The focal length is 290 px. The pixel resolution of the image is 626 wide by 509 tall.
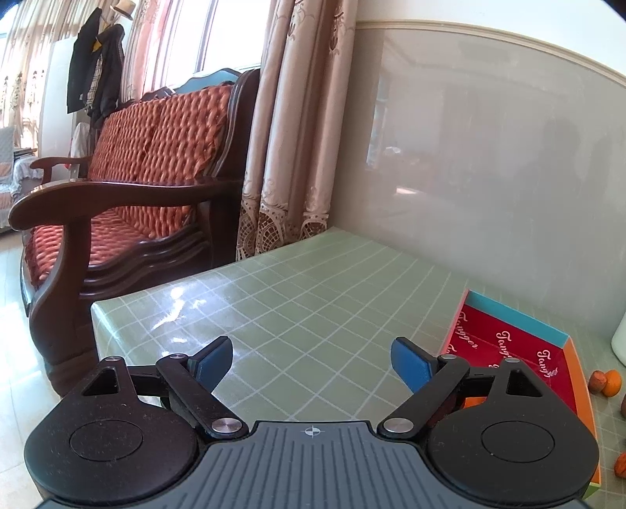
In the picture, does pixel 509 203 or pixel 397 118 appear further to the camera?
pixel 397 118

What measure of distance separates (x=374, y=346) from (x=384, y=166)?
45.9 cm

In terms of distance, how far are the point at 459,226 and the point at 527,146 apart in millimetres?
231

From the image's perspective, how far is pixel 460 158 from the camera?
0.515 metres

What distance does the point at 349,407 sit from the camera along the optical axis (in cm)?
22.2

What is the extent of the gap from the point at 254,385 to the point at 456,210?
0.524 meters

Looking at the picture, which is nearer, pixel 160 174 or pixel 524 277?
pixel 524 277

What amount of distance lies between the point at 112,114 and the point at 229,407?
6.309 feet

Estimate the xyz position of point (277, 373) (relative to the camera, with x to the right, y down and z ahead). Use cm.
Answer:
(-3.0, 9.0, 24.4)

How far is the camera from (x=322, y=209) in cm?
67.6

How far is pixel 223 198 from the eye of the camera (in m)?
0.701

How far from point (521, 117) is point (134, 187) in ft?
2.558

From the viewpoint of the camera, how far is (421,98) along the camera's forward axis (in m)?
0.525

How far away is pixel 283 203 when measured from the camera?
644 mm

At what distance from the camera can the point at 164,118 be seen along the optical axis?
2.885 ft

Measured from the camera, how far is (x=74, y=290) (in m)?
0.444

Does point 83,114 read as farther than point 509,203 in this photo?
Yes

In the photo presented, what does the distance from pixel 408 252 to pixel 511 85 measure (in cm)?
45.1

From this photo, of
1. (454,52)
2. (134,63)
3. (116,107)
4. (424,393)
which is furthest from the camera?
(116,107)

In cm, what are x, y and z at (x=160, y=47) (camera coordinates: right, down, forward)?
(-92.6, -136.3, 121.2)

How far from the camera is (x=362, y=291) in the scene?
16.27 inches

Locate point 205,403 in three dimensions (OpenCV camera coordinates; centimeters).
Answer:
(-2.8, 3.5, 6.8)

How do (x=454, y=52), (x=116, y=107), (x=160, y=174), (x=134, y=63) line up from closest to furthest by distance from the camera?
(x=454, y=52), (x=160, y=174), (x=134, y=63), (x=116, y=107)
